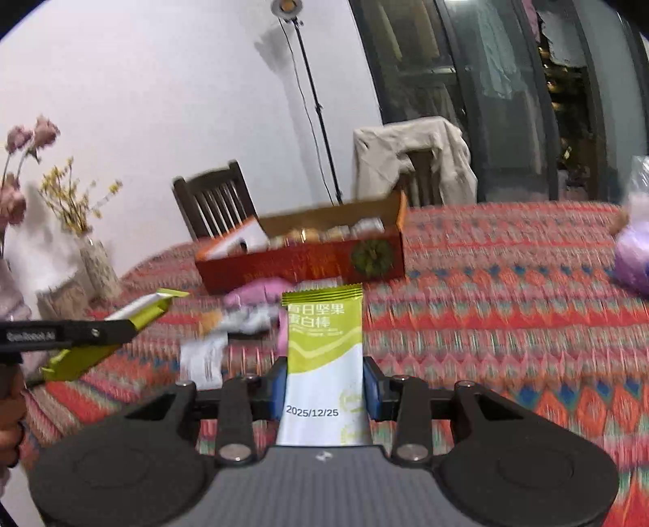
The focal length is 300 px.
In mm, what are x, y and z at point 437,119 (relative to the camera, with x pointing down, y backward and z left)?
(-724, -1047, -469)

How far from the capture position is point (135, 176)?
0.790 metres

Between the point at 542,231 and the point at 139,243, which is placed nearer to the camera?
the point at 542,231

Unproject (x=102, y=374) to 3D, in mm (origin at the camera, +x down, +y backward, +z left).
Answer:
(116, -330, 315)

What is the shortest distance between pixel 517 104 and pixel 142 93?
2244 millimetres

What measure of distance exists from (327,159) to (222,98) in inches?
33.77

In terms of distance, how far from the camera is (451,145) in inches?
41.55

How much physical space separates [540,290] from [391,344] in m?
0.190

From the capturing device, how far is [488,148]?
173.0 centimetres

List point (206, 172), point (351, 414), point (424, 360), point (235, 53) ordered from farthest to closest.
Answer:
1. point (235, 53)
2. point (206, 172)
3. point (424, 360)
4. point (351, 414)

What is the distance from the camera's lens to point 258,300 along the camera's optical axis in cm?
37.2

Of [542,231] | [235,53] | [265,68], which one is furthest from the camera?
[265,68]

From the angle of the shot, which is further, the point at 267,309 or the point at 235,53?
the point at 235,53

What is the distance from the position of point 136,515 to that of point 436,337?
0.270 meters

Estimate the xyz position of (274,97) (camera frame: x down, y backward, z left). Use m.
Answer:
(-1.221, -1.583, 0.318)

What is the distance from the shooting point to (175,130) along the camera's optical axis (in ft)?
3.037

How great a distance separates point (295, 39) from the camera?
1.377m

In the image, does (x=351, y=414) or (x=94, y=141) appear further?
(x=94, y=141)

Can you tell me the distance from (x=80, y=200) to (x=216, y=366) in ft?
2.130

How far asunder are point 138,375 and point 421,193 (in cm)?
124.2

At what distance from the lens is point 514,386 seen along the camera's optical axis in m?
0.190

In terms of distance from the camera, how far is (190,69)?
0.938 metres

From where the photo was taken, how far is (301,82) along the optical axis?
5.366 ft
